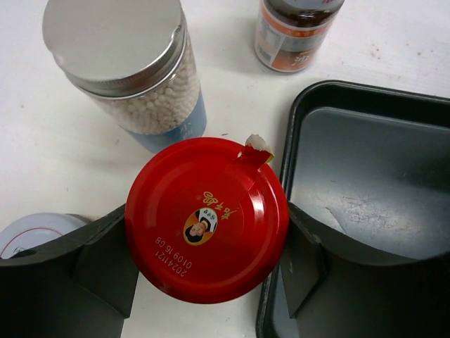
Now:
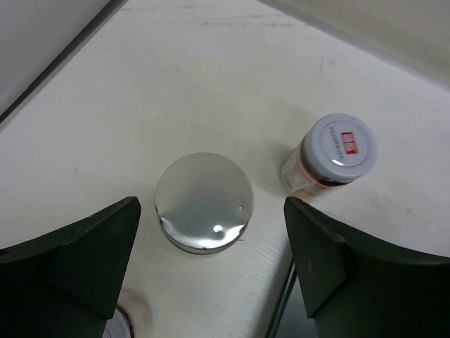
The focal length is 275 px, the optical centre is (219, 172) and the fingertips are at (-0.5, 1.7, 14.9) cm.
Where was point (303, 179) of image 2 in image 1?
[276, 34]
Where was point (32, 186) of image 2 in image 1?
out of view
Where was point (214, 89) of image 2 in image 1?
out of view
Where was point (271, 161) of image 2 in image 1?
[241, 39]
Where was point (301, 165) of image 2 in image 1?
[268, 11]
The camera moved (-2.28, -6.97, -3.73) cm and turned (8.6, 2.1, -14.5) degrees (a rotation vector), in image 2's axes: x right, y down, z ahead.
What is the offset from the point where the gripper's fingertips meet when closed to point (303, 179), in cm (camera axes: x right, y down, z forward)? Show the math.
Match in image 1: (276, 34)
Lens distortion: small
Without the rotation = (276, 34) rotated by (-8.6, -2.1, 14.5) degrees = (288, 99)
Parallax in y = 99 − 179 = -80 px
Pixels from centre = 99 − 172 = -73 px
Depth = (focal length × move down − pixels from centre × move ahead) / parallax = (275 × (-6.97) − (-73) × (-3.73)) / (-80) = (-1916.75 − 272.29) / (-80) = -2189.04 / (-80) = 27.4 cm
Right of the camera = (x − centre x) × depth / focal length = (303 − 219) × 27.4 / 275 = 8.4 cm
Down from the camera = (y − centre y) × depth / focal length = (179 − 172) × 27.4 / 275 = 0.7 cm
From the fingertips = (right, down, depth) − fingertips = (8.4, 0.7, 27.4) − (-0.5, 1.7, 14.9) = (8.9, -1.0, 12.5) cm
Between the fingers? no
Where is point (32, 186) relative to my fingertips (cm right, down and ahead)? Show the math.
Match in image 1: out of view, so can't triangulate
Depth ≈ 29.9 cm
Right of the camera ≈ -20.6 cm
Down from the camera ≈ 1.5 cm
From the fingertips = (right, down, depth) − fingertips = (-20.6, 1.5, 29.9) − (-0.5, 1.7, 14.9) = (-20.1, -0.2, 15.0) cm
Between the fingers? no
